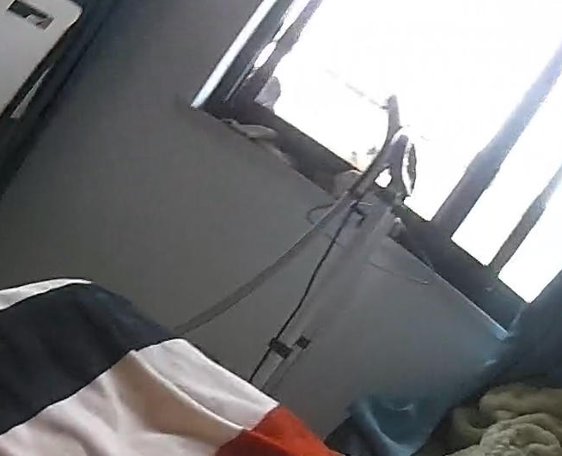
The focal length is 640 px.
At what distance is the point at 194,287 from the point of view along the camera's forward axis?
1.714m

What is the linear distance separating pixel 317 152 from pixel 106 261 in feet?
2.183

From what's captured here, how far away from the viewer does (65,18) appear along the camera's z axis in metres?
1.224

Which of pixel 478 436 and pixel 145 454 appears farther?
pixel 478 436

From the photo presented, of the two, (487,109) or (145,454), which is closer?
(145,454)

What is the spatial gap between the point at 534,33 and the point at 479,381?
1.070 m

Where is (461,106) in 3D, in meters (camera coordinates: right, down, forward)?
(0.536, -0.382, 1.851)

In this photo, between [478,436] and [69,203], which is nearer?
[478,436]

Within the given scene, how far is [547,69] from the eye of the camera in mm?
1795

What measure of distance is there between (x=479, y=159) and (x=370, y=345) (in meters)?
0.642

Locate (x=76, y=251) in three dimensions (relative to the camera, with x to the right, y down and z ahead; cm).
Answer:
(-57.5, 5.3, 176.1)

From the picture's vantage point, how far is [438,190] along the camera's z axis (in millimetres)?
1855

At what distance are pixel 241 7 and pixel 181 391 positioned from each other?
4.860 ft

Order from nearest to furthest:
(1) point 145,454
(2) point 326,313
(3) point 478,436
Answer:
(1) point 145,454 < (3) point 478,436 < (2) point 326,313

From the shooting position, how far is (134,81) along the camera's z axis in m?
1.775

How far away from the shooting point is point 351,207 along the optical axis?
1527mm

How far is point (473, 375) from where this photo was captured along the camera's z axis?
156.6cm

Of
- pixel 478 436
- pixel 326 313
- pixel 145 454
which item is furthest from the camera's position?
pixel 326 313

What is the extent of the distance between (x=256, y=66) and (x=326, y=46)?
0.215m

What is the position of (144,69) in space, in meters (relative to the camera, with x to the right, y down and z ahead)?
(-0.368, -0.463, 1.776)

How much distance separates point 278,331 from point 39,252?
2.416 ft

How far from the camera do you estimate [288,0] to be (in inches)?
72.70

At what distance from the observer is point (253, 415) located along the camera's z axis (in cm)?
54.3
